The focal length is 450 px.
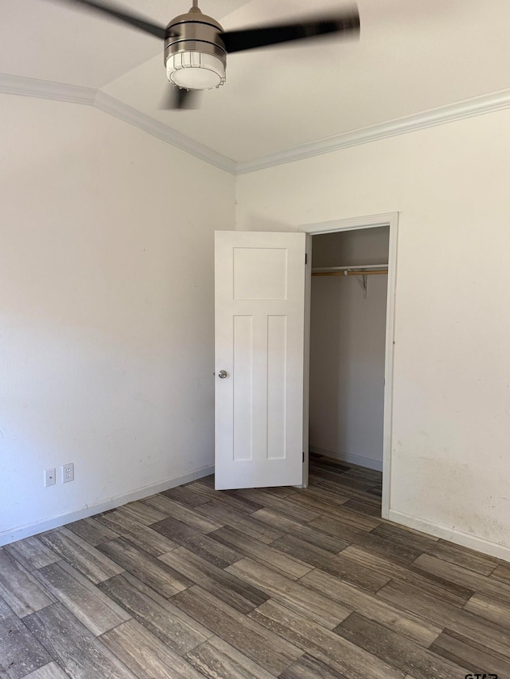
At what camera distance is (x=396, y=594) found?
2.31m

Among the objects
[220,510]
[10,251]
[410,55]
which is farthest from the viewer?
[220,510]

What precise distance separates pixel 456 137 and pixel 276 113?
114cm

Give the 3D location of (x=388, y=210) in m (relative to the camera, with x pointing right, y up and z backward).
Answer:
(0.91, 0.89, -3.07)

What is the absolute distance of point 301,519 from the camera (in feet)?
10.2

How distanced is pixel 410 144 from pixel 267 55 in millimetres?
1178

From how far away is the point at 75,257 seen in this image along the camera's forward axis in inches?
116

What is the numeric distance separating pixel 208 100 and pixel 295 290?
145 cm

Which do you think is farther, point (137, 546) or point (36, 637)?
point (137, 546)

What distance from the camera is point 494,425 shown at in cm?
266

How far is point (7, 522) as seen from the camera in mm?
2724

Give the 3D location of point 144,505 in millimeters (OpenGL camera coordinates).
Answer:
(-816, -1220, -3305)

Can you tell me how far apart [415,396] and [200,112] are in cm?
239

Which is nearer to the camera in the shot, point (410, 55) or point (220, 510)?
point (410, 55)

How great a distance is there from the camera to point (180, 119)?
3.19 m

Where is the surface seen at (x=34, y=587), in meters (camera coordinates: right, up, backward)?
(-1.15, -1.29, -2.33)

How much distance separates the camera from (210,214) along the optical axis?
3.84m

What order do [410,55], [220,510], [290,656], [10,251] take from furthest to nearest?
[220,510]
[10,251]
[410,55]
[290,656]

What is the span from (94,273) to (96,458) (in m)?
1.29

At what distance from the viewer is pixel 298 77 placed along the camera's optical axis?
2500mm

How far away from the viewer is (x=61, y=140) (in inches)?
113

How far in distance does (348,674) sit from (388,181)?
2.79 meters

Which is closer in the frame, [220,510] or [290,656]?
[290,656]
